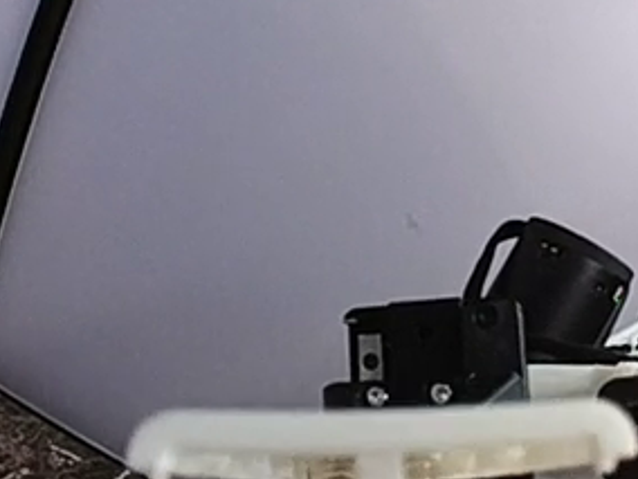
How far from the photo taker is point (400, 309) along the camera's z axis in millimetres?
273

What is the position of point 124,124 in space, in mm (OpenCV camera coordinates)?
(-235, -135, 903)

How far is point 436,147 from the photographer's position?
81.2cm

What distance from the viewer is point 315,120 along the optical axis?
842 mm

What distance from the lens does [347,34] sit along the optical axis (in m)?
0.820

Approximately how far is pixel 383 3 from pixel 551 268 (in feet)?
1.809

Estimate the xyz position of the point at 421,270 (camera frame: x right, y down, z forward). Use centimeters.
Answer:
(11.1, 3.5, 83.5)

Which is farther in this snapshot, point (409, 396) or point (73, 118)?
point (73, 118)

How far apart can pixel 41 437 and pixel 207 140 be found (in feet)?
1.317

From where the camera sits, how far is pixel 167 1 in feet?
2.855

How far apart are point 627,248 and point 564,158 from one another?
4.65 inches

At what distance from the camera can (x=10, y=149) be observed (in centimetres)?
93.5

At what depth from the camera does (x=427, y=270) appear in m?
0.833

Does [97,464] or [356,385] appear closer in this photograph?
[356,385]

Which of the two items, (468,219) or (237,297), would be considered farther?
(237,297)

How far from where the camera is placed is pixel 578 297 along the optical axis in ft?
1.048

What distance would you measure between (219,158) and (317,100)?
0.441ft

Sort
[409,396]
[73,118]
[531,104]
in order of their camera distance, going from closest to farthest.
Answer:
[409,396], [531,104], [73,118]

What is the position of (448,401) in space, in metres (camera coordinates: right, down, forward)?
(0.042, 0.054, 0.248)

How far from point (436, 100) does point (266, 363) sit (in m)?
0.358

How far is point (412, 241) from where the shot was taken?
833mm

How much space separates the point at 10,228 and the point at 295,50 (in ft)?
1.477

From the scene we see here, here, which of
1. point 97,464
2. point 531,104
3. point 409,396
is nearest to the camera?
point 409,396
